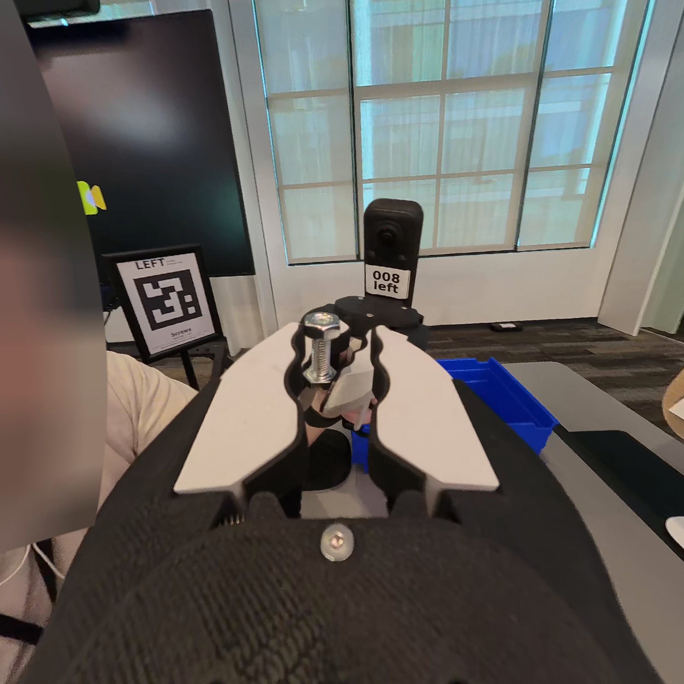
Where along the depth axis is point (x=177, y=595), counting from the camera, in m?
From the lens, point (x=177, y=595) is about 0.044m away.
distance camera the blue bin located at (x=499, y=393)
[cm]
The blue bin located at (x=499, y=393) sits 55.1cm from the camera.
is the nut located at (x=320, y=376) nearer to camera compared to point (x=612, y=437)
Yes
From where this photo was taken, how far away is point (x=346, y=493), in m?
The depth of point (x=346, y=493) is 0.437m.
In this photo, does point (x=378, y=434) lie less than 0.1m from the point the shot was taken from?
Yes
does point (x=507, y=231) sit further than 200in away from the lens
No
